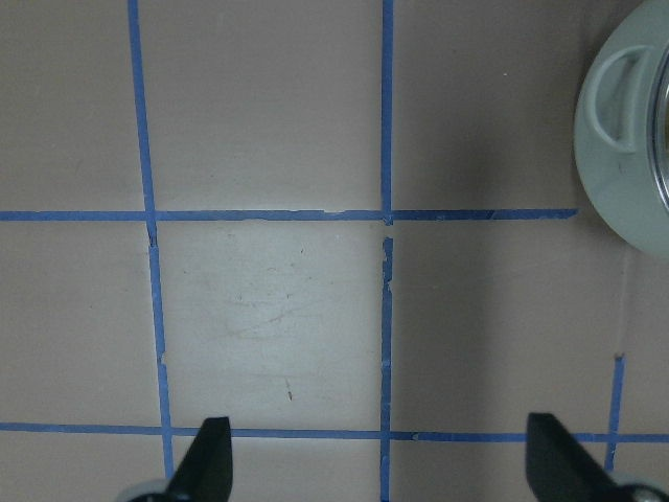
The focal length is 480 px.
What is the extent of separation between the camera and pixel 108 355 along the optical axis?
516mm

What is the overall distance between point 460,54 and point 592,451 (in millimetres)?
424

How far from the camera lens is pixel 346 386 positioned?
1.665 feet

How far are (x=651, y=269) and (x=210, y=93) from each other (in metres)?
0.458

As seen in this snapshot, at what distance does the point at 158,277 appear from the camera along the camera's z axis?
1.632 ft

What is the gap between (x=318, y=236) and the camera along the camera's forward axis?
0.481m

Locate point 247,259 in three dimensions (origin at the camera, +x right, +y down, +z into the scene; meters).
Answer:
(-0.091, 0.007, 0.489)

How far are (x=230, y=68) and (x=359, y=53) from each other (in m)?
0.122

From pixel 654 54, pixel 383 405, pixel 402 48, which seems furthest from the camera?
pixel 383 405

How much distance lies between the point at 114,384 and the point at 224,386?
12.0cm

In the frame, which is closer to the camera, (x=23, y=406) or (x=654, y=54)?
(x=654, y=54)

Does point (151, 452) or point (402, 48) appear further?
point (151, 452)

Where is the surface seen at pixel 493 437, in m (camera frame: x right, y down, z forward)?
(0.165, 0.194, 0.510)

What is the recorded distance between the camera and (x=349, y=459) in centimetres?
52.2

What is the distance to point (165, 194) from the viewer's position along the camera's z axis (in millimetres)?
482

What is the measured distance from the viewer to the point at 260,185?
1.560 feet

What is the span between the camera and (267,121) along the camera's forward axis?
0.464 m

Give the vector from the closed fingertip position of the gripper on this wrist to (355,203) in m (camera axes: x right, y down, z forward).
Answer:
(0.006, -0.106, 0.313)

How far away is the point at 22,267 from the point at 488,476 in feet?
1.766

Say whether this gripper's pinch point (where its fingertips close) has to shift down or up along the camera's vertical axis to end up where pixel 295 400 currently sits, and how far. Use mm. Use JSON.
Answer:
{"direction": "down", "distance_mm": 98}

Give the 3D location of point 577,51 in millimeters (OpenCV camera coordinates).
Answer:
(218, -183, 439)

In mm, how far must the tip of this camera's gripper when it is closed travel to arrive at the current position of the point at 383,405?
366

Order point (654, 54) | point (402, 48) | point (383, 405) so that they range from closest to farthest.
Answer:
point (654, 54)
point (402, 48)
point (383, 405)

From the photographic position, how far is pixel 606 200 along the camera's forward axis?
398 millimetres

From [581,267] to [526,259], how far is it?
2.13 inches

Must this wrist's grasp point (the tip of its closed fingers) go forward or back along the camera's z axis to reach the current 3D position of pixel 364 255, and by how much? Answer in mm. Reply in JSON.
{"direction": "forward", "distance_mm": 322}

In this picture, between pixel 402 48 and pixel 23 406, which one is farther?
pixel 23 406
